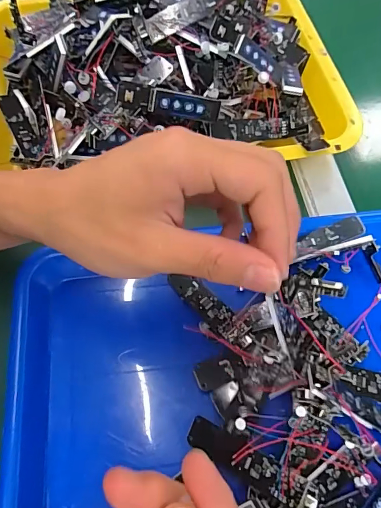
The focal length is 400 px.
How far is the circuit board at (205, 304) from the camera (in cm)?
29.0
